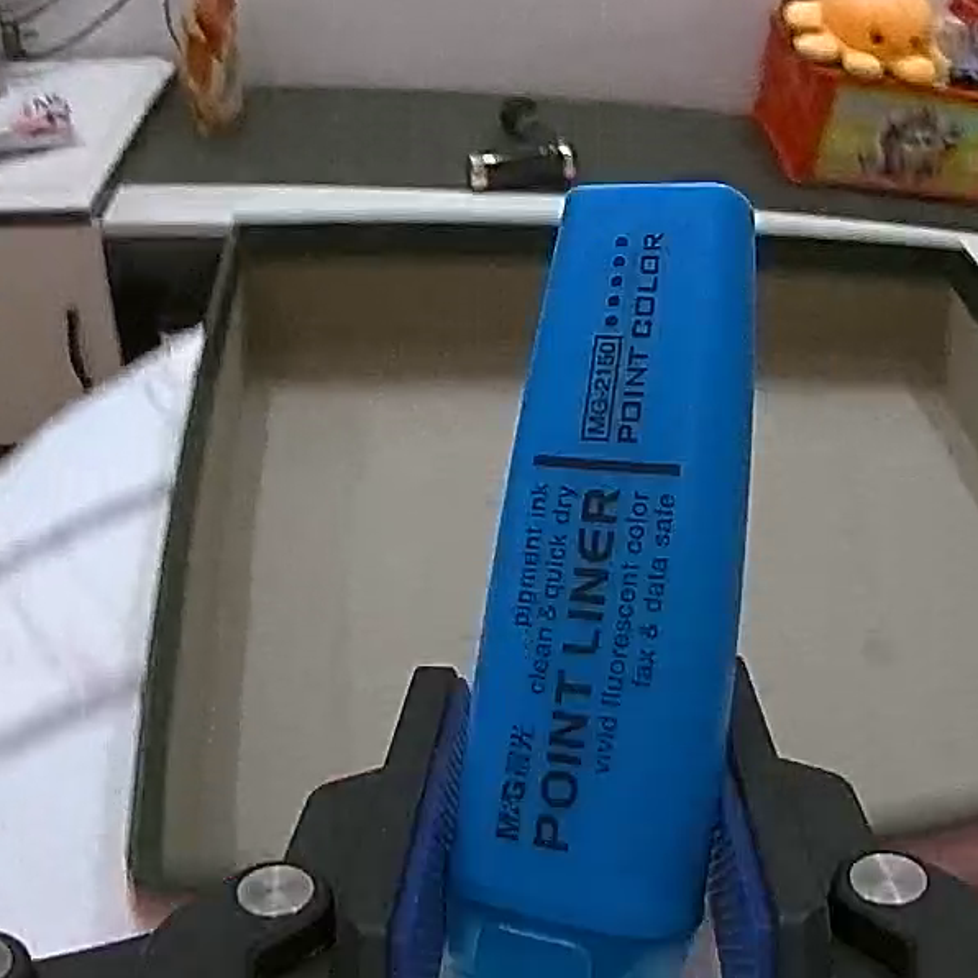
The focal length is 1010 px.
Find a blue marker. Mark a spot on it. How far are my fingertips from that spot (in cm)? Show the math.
Where the fingertips would meet: pixel (565, 699), depth ≈ 13.1 cm
Blue marker: pixel (594, 749), depth ≈ 9.8 cm
Ahead = object depth - fingertip depth = 9.8 - 13.1 = -3.3 cm
Right of the fingertips ≈ 0.3 cm
Down from the fingertips ≈ -0.4 cm
Total distance = √(ahead² + right² + down²) = √((-3.3)² + 0.3² + (-0.4)²) = 3.3 cm
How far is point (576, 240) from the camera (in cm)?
11.4
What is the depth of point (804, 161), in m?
1.214
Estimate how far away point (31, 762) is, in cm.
23.3
